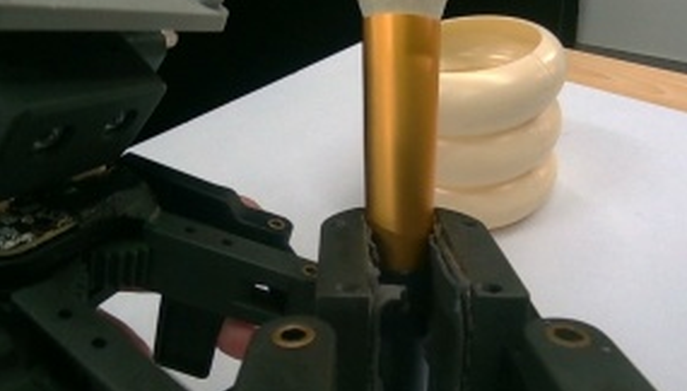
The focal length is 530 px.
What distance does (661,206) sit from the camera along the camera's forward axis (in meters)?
0.300

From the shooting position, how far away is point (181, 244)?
0.136 metres

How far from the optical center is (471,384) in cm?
7.3

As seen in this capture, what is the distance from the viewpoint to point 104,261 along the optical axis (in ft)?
0.438

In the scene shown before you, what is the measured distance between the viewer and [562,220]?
0.305 metres

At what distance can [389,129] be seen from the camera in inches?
3.58

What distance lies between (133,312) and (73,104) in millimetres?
217

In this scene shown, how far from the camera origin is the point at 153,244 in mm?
137

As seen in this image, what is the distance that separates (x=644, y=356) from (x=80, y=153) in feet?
0.770

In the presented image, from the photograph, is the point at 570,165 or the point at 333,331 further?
the point at 570,165

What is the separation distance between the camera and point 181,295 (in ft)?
0.463

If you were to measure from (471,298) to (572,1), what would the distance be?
1.702 meters

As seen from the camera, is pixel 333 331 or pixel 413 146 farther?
pixel 413 146

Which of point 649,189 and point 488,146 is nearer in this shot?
point 488,146

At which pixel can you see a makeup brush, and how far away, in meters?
(401, 124), 0.090 meters

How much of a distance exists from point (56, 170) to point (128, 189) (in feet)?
0.061

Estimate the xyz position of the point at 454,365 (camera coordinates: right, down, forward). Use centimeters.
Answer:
(1.6, 2.5, 7.6)

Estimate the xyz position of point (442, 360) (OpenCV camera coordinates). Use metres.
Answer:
(0.016, 0.026, 0.081)
